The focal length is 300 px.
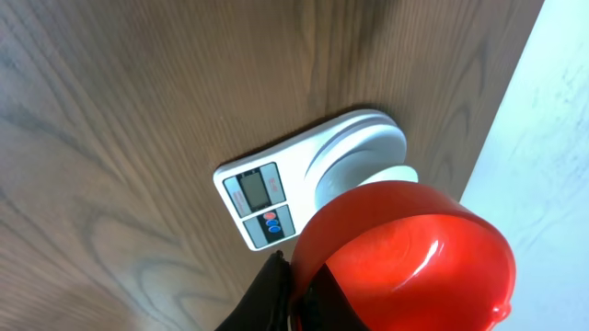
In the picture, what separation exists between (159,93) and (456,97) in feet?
1.24

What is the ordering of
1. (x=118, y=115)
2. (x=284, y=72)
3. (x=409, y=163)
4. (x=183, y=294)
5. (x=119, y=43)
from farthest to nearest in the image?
(x=409, y=163) > (x=183, y=294) > (x=284, y=72) > (x=118, y=115) > (x=119, y=43)

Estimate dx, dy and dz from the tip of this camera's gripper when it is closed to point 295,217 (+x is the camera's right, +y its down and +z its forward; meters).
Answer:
(0.000, 0.030, 0.274)

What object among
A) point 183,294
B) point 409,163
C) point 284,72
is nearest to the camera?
point 284,72

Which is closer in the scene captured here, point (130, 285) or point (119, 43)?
point (119, 43)

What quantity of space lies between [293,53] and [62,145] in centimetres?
18.8

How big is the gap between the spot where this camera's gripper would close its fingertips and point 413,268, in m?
0.05

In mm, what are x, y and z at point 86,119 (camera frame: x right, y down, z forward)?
(-148, -32, 209)

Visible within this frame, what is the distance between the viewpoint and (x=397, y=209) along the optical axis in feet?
0.27

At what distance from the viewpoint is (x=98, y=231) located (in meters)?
0.27

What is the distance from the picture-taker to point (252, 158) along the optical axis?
28.9 centimetres

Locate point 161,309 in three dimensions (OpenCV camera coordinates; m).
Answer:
(-0.181, 0.193, 0.397)

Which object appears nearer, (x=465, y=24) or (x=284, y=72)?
(x=284, y=72)

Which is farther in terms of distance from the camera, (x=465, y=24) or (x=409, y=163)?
(x=409, y=163)

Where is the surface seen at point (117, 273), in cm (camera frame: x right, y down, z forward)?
(-19.2, 11.6, 31.7)

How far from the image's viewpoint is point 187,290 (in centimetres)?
39.5

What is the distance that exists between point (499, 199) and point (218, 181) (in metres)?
0.56

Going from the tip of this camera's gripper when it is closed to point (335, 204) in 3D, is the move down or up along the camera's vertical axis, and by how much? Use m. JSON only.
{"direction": "up", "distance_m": 0.021}

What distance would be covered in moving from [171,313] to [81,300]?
0.13 meters

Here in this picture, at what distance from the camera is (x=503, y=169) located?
544mm

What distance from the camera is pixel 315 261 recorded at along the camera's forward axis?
0.08m

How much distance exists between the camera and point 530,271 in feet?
1.96

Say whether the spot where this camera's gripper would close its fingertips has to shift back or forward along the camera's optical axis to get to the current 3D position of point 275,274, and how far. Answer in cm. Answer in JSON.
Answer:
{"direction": "back", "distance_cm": 1.7}

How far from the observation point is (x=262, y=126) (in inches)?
11.28

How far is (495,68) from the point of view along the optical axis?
16.38 inches

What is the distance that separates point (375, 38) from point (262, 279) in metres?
0.27

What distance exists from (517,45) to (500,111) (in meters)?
0.12
